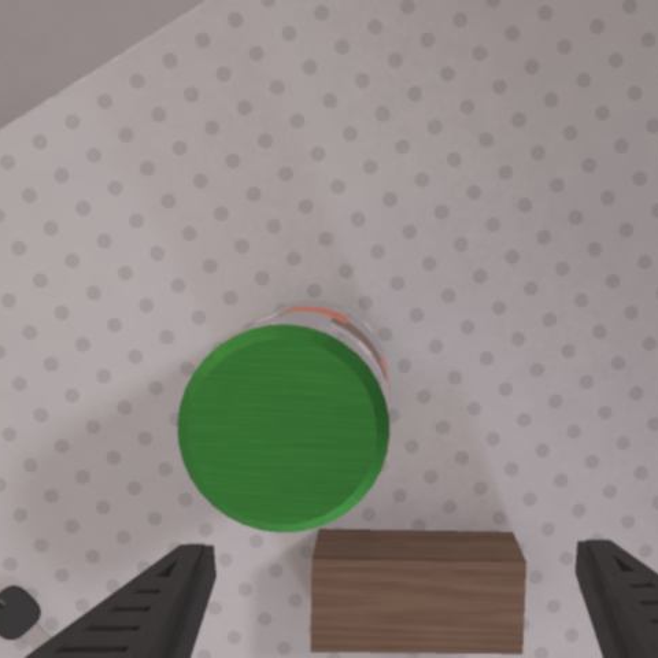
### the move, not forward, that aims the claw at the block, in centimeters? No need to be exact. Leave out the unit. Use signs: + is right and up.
1, -13

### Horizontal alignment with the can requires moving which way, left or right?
left

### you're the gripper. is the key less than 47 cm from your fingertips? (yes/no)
yes

